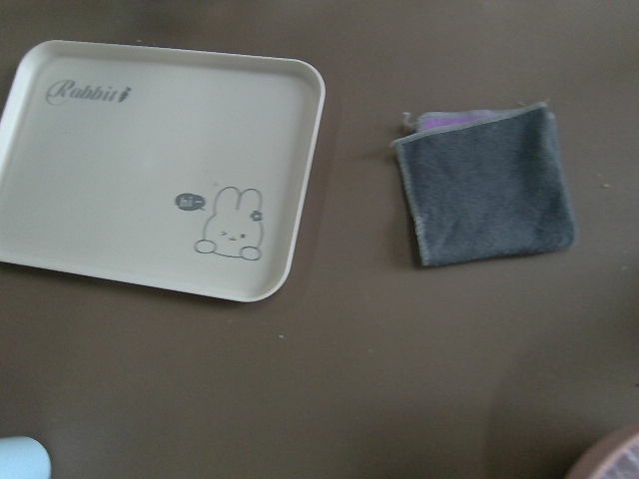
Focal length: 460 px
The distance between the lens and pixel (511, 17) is 41.4 cm.
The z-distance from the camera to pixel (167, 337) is 39.2 cm.
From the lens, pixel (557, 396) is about 35.0 cm away.
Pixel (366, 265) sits 38.5 cm from the camera.
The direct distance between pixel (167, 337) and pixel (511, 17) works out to 41.5 cm.
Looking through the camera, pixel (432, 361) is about 36.5 cm away.
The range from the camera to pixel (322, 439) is 36.3 cm.
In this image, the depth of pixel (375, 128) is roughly 40.8 cm.
